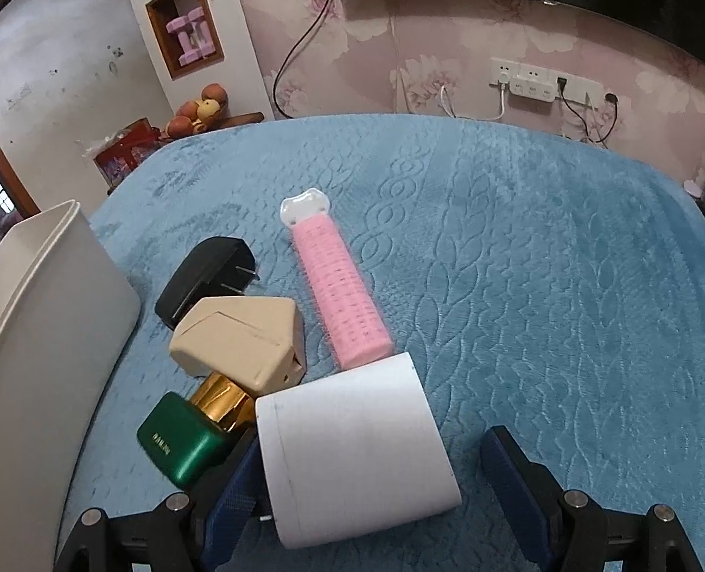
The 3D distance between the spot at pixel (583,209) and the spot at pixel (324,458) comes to 8.3 inches.
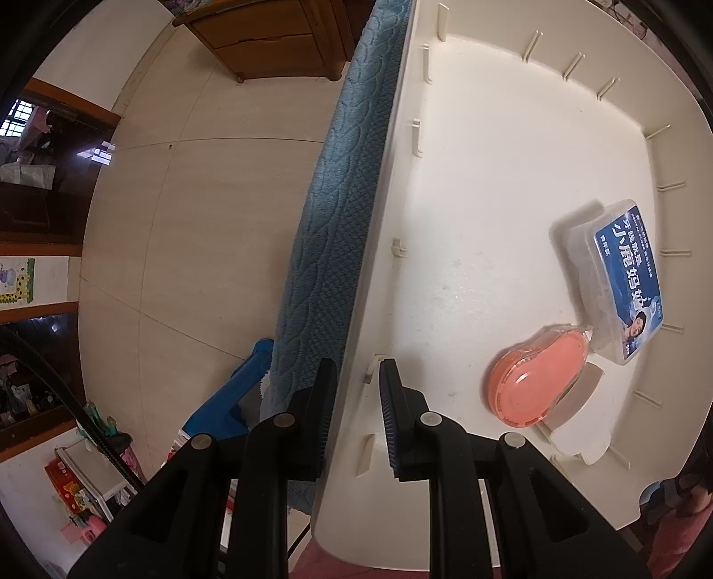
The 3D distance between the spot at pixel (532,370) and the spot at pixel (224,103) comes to 56.1 inches.
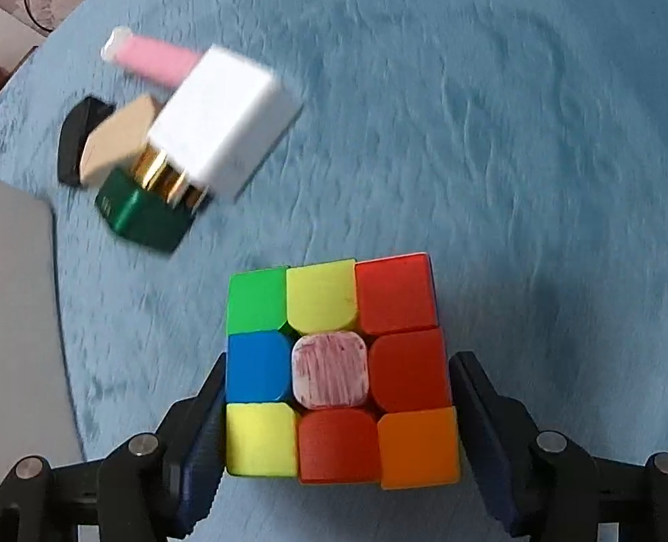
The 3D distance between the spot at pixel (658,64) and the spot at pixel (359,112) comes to 5.4 inches.
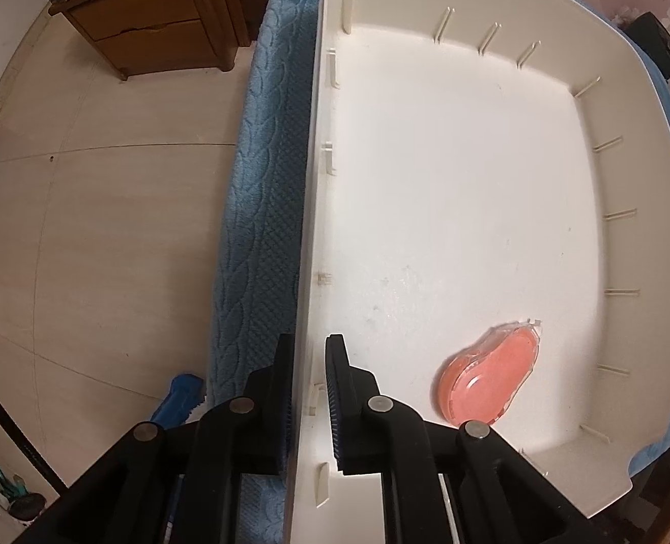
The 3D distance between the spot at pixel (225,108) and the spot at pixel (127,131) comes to 15.8 inches.
